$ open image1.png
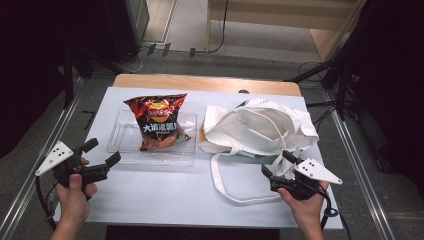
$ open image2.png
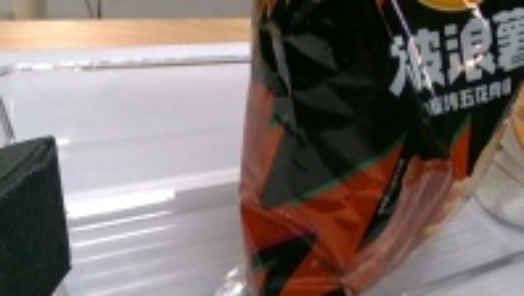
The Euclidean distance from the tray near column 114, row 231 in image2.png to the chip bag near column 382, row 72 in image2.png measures 16.3 cm.
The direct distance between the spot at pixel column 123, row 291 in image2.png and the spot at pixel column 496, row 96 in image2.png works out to 17.7 cm.
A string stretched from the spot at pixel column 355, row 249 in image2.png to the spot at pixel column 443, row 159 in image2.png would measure 4.7 cm.
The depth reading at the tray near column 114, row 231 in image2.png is 28.5 cm.
